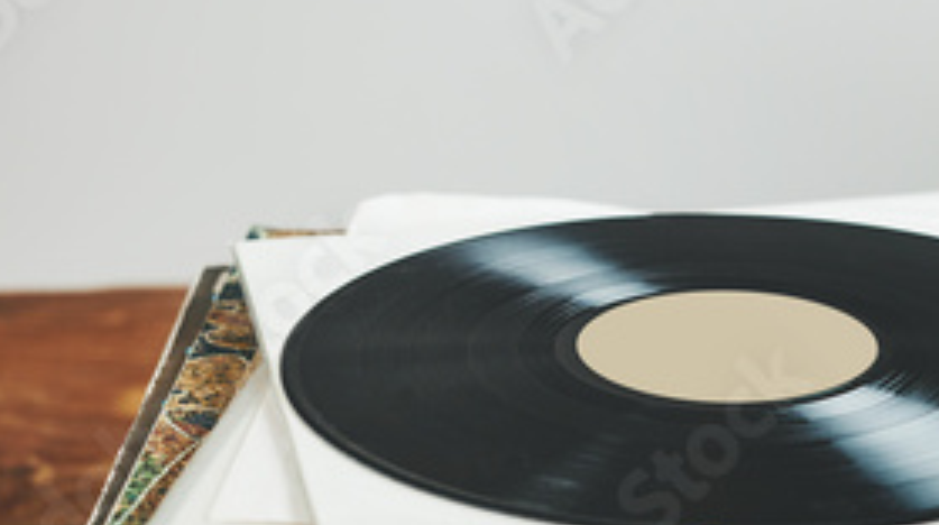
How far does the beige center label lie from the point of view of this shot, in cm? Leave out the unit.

86.4

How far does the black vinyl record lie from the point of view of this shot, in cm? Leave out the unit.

75.0

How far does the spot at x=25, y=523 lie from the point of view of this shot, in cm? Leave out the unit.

108.1

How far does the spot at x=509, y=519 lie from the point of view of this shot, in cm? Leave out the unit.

71.9

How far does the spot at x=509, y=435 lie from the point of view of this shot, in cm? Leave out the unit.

76.6

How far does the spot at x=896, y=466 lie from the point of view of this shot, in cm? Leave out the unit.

76.0

